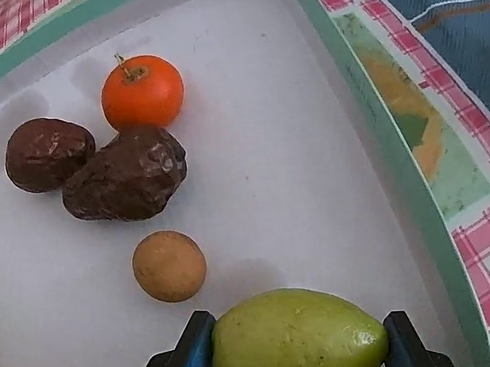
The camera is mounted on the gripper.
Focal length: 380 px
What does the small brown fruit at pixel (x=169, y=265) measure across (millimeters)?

26 mm

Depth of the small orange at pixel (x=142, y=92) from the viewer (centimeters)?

13.1 cm

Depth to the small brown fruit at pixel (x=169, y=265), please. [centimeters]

11.8 cm

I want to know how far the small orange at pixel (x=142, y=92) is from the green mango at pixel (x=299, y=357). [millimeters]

111 mm

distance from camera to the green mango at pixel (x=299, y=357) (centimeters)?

9.6 cm

